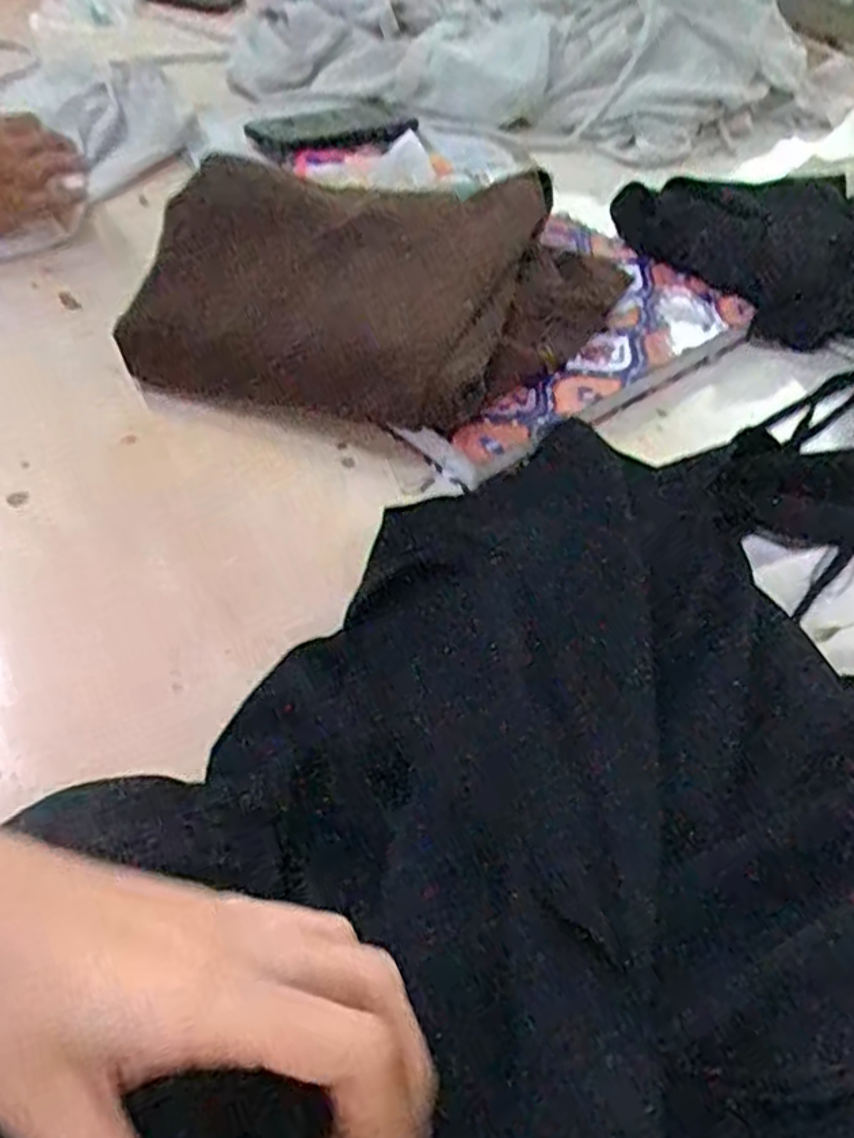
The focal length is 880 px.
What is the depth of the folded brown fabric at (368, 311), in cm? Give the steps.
Edges: (141, 285), (614, 308)
True size: about 32.1 cm
Apparent size = sqrt((614 - 141)^2 + (308 - 285)^2) = 474 px
Distance = focal length * true size / apparent size = 880 * 32.1 / 474 = 59.6 cm
